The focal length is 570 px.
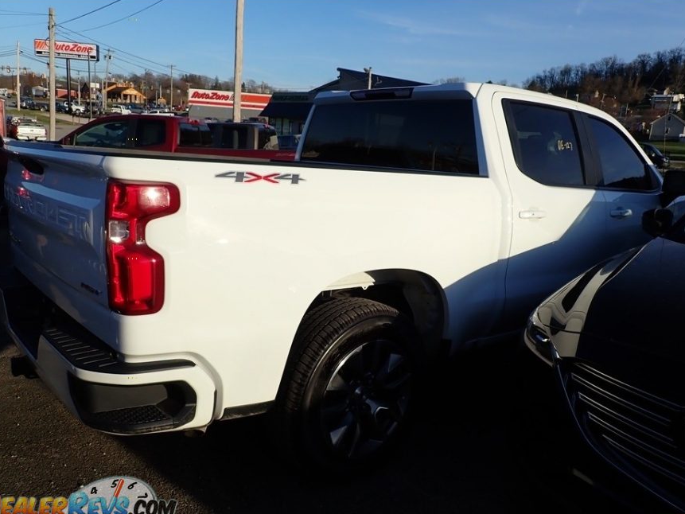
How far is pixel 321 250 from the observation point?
251 cm

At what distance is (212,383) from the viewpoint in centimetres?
226

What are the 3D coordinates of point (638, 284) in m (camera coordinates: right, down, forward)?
(1.38, 0.13, 2.65)

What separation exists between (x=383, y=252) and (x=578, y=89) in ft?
54.2

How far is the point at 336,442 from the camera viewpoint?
8.94 ft

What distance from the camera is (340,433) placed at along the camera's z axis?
274 cm

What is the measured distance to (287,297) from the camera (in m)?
2.44

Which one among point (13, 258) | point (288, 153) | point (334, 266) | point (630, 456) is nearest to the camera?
point (630, 456)

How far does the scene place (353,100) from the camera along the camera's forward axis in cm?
437

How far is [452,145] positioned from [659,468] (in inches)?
90.2

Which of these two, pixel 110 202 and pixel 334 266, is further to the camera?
pixel 334 266

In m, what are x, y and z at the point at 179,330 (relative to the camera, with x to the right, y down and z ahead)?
(-0.62, 0.28, 2.17)

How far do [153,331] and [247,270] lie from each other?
1.39 feet

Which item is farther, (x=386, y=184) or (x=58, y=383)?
(x=386, y=184)

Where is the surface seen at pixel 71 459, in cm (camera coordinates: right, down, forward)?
(-142, 106, 301)

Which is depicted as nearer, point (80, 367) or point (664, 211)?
point (80, 367)

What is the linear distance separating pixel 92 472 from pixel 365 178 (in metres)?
2.02

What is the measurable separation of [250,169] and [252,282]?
459 mm

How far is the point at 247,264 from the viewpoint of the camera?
90.3 inches

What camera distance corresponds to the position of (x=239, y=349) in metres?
2.32

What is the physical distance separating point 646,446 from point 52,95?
36342 mm

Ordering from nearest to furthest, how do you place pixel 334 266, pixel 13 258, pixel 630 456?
1. pixel 630 456
2. pixel 334 266
3. pixel 13 258

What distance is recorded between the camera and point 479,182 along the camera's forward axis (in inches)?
128
